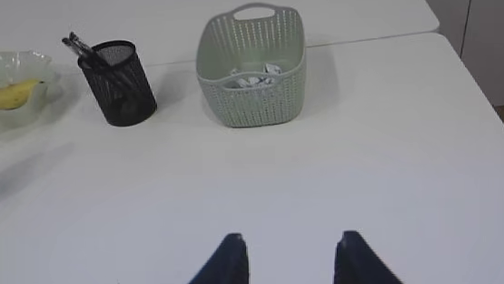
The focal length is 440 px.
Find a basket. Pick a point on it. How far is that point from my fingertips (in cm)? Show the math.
Where the fingertips would meet: at (288, 245), depth ~ 12.1 cm
Basket: at (252, 64), depth ~ 76.9 cm
Ahead = object depth - fingertip depth = 76.9 - 12.1 = 64.8 cm
Right of the fingertips ~ -6.7 cm
Down from the fingertips ~ -17.7 cm
Distance = sqrt(ahead**2 + right**2 + down**2) = sqrt(64.8**2 + (-6.7)**2 + (-17.7)**2) = 67.5 cm
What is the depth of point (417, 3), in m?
0.86
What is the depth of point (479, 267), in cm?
44.2
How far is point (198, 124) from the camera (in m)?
0.67
